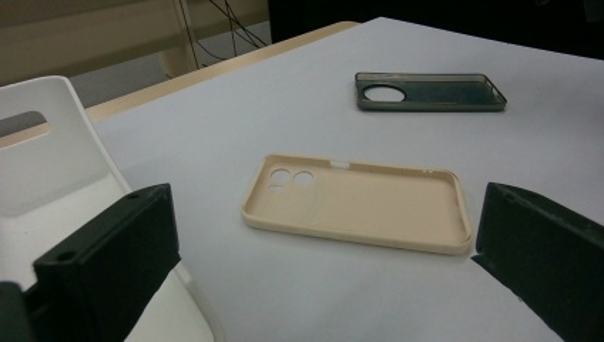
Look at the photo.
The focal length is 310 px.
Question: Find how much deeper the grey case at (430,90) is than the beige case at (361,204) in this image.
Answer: 0.132 metres

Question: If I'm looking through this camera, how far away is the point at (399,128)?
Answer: 0.337 metres

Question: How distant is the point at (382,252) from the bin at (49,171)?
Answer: 0.284 metres

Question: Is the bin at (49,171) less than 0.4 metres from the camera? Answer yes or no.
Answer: Yes

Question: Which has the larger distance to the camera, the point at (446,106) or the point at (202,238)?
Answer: The point at (446,106)

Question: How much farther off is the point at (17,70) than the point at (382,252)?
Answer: 1.054 metres

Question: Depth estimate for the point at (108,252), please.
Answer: 0.061 metres

